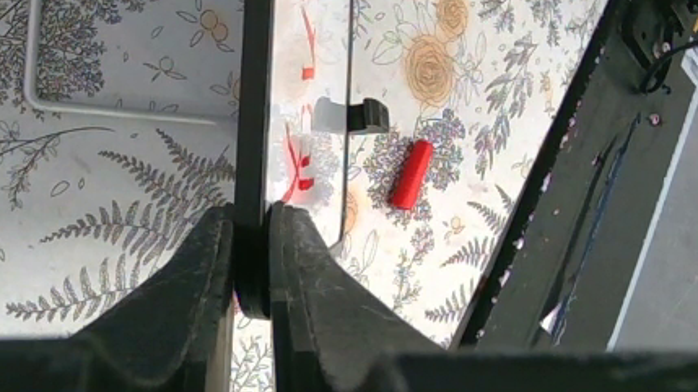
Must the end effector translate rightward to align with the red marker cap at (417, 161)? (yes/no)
yes
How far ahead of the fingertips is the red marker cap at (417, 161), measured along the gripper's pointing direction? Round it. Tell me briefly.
Looks like 6 inches.
